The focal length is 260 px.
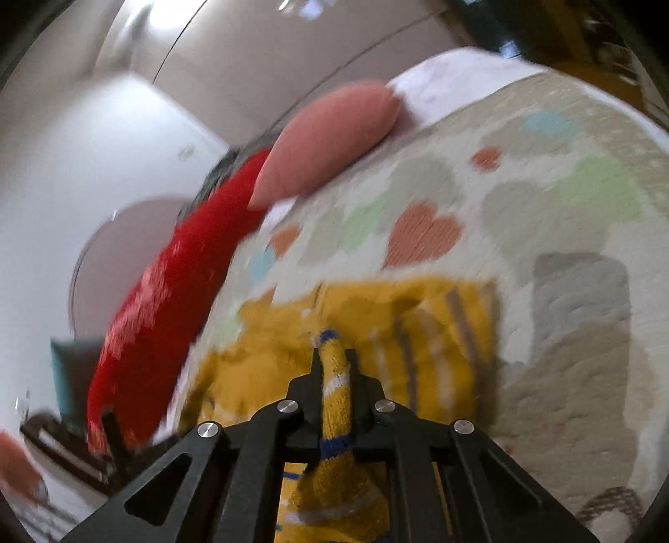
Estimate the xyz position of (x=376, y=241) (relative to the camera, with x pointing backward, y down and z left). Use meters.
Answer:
(-0.293, -0.054, -0.055)

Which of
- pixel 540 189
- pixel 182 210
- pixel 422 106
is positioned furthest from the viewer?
pixel 182 210

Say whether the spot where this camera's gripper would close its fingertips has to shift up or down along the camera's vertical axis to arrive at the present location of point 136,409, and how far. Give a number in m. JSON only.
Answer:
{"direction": "down", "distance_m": 0.278}

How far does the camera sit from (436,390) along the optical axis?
123 millimetres

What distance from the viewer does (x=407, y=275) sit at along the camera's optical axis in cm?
23.0

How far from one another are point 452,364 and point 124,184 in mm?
2064

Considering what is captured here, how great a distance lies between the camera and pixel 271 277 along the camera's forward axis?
47.1cm

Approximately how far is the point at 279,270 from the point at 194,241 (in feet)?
1.126

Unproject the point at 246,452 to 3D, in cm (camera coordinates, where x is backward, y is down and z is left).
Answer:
(-5.5, 4.4, 2.2)

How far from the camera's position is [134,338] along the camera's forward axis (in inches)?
19.53

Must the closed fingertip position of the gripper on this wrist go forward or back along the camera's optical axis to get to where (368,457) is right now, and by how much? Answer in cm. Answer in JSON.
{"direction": "back", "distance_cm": 6.5}

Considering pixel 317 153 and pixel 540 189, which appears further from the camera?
pixel 317 153

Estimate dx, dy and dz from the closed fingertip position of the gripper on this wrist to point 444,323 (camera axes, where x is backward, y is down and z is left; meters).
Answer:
(-0.019, -0.014, -0.070)

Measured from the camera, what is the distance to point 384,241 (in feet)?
0.925

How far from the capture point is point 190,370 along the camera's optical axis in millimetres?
496

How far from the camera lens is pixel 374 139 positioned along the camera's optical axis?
0.443 metres

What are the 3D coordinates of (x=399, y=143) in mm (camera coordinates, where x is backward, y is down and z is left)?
(-398, -260, -124)

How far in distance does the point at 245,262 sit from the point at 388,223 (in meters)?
0.414

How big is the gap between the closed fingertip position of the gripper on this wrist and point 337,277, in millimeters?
191

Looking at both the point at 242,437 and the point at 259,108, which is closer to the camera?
the point at 242,437

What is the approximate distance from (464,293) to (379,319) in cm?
6.3

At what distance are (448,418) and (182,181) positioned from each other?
2.146m

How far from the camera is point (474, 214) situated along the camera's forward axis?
0.207 metres

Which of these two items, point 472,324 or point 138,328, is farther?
point 138,328

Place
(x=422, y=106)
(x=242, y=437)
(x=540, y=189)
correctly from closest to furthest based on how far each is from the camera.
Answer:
1. (x=242, y=437)
2. (x=540, y=189)
3. (x=422, y=106)

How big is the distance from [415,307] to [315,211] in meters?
0.352

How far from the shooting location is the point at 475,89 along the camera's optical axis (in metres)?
0.343
